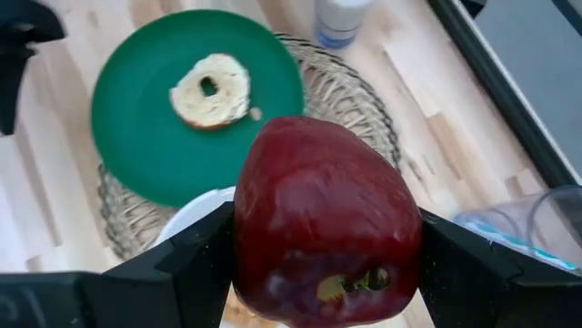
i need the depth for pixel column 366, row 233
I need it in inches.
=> 2.8 inches
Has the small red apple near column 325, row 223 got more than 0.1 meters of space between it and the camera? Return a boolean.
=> false
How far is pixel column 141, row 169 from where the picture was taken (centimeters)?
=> 34.8 centimeters
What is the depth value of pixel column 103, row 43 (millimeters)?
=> 415 millimeters
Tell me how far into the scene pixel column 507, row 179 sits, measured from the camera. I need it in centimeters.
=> 37.8 centimeters
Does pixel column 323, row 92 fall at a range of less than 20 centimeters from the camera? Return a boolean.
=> false
